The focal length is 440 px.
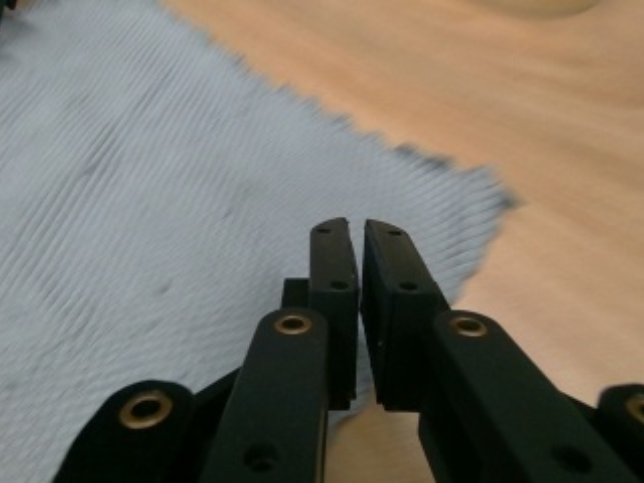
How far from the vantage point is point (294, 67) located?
228 mm

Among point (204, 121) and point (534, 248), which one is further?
point (204, 121)

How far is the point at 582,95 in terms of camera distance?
20.4 cm

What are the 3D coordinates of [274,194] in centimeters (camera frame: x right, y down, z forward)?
(-2.0, -2.0, 18.7)

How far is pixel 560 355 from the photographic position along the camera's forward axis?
139 millimetres

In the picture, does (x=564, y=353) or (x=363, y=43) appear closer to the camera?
(x=564, y=353)

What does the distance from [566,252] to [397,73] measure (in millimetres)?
119

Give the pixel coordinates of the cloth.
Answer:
(95, 202)

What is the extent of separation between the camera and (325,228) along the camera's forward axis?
0.362ft

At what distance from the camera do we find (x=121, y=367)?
149 mm

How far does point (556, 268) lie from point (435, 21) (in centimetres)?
15.7

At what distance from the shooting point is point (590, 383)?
0.440 ft

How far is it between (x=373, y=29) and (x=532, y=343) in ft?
0.592

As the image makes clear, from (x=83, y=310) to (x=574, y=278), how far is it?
17.7cm

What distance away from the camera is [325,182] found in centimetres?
19.0

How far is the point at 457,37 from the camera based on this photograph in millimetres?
232

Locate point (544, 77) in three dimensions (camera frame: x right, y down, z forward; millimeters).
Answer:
(108, -80, 212)

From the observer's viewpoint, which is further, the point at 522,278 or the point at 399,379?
the point at 522,278
